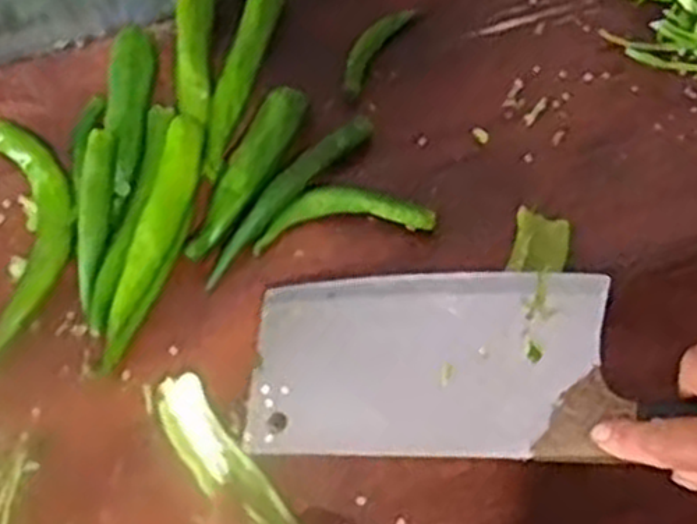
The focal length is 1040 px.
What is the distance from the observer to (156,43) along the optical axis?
2.026ft

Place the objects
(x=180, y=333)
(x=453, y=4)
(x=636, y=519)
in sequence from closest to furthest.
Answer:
(x=636, y=519) < (x=180, y=333) < (x=453, y=4)

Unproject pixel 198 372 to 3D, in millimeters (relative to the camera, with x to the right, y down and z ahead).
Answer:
(-77, 57, 551)

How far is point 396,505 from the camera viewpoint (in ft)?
1.720

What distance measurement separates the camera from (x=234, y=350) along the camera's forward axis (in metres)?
0.554

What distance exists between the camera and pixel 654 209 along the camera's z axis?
58.8cm

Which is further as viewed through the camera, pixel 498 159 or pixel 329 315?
pixel 498 159

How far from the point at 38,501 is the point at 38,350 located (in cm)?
7.7

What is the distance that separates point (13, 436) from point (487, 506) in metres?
0.239

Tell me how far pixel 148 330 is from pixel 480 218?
0.192 m

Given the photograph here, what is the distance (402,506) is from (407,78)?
25.0cm

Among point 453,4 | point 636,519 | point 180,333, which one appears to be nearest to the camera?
point 636,519

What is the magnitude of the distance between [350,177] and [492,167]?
8.4cm

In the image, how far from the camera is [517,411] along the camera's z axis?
46.7cm

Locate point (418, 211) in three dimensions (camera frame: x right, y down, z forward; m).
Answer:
(0.040, -0.029, 0.581)

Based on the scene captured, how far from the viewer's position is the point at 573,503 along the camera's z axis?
51.6 centimetres

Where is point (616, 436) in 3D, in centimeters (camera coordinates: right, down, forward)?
(11.2, 7.3, 43.1)

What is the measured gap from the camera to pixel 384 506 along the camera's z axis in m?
0.525

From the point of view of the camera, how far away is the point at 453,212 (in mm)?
588

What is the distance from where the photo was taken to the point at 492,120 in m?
0.611

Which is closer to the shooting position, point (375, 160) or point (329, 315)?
point (329, 315)

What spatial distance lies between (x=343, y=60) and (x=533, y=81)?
11.6cm
